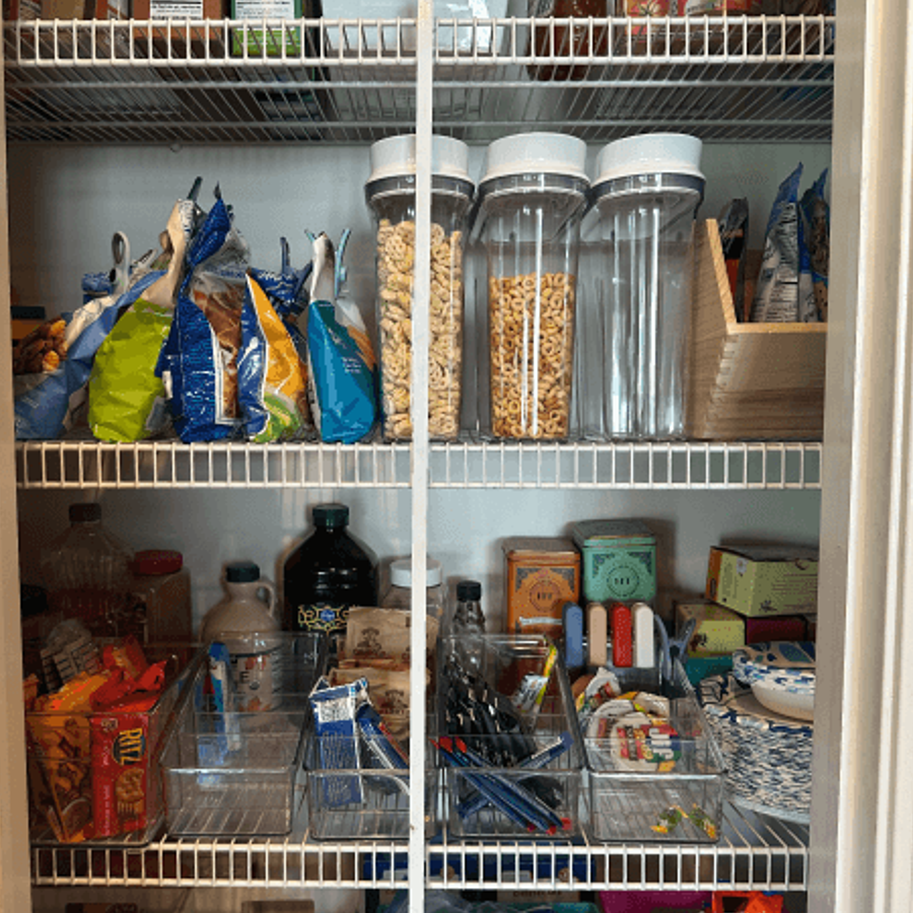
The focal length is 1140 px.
Question: Estimate the camera's range to the spot at column 163, row 293.
Answer: About 112.7 centimeters from the camera.

Question: What's the camera's distance to the glass jar with lid near column 398, row 278?
Answer: Somewhere near 114.9 centimeters.

Question: Need the closer of the pouch of snacks near column 207, row 333 and the spot at column 881, row 820 to the camera.
Answer: The spot at column 881, row 820, it seems.

Question: Is the spot at column 674, row 408 more remote from the camera than the spot at column 909, row 386?
Answer: Yes.

Question: What's the distance from my viewpoint to the wooden storage crate near column 749, row 362?
Answer: It's roughly 108.8 centimeters from the lens.

